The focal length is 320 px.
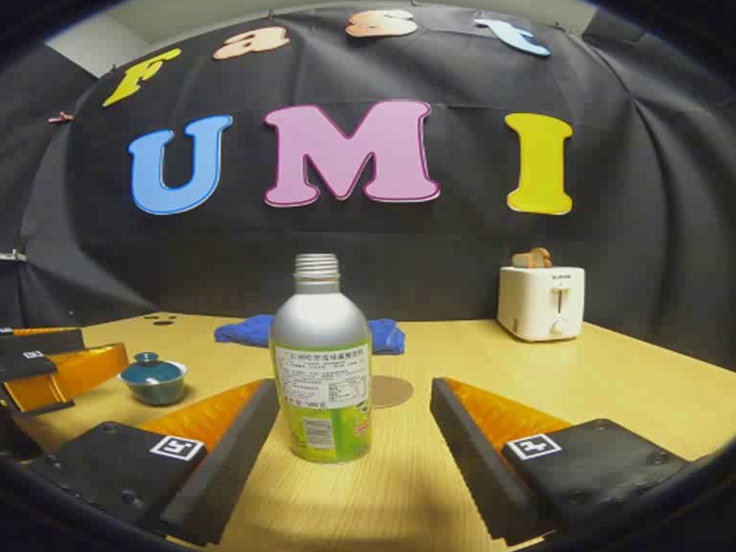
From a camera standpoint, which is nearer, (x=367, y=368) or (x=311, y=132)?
(x=367, y=368)

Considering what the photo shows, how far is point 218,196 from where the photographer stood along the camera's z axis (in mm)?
639

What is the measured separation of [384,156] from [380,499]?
2.121 ft

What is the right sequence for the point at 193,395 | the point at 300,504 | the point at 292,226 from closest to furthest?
the point at 300,504, the point at 193,395, the point at 292,226

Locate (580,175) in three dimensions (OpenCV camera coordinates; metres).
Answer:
(0.511, -0.270, 0.573)

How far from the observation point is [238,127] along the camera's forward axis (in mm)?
603

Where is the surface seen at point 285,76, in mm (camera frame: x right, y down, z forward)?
(-193, -544, 575)

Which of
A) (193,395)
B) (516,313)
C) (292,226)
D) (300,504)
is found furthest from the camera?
(292,226)

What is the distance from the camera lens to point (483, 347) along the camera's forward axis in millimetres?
505

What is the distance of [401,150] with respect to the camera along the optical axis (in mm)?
605

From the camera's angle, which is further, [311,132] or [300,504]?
[311,132]

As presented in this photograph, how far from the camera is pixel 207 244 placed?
0.670 meters

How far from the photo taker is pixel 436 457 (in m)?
0.216

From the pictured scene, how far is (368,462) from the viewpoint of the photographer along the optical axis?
21.4cm

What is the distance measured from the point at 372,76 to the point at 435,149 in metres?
0.250

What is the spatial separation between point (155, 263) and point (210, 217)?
0.210m

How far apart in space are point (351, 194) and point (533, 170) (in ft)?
1.378

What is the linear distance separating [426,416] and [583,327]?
49.7 cm

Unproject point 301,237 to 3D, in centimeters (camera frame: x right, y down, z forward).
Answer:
(-14.7, -9.6, 66.6)

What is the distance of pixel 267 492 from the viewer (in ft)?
0.545

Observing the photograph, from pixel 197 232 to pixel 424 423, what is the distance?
67.7 cm

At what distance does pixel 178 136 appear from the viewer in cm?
57.4
